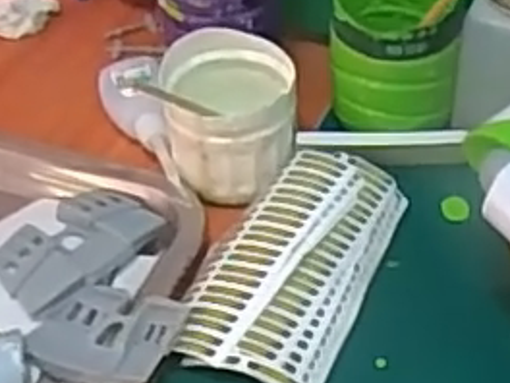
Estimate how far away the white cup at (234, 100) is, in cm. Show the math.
Opposite edges: (221, 27), (221, 205)
Physical size ≈ 8.8 cm
Apparent size = 205 - 27 = 178 px
Focal length ≈ 1080 px
Distance from the camera = focal length · physical size / apparent size = 1080 · 8.8 / 178 = 53.4 cm
